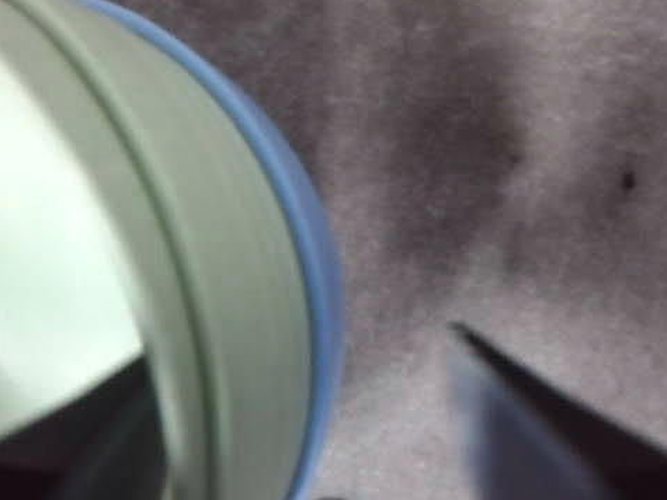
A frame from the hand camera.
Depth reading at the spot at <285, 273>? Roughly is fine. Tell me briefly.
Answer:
Roughly 4 inches from the viewpoint.
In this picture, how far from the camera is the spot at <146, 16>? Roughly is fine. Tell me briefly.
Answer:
Roughly 7 inches.
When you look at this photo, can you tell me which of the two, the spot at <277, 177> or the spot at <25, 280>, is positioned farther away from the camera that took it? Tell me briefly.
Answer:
The more distant is the spot at <25, 280>.
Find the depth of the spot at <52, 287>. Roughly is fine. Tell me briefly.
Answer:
The camera is 6 inches from the spot at <52, 287>.
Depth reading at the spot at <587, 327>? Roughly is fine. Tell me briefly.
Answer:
Roughly 6 inches from the viewpoint.
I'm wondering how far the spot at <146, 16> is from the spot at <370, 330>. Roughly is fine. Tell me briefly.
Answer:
About 4 inches.
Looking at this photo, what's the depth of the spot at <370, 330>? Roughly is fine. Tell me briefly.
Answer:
The spot at <370, 330> sits about 7 inches away.
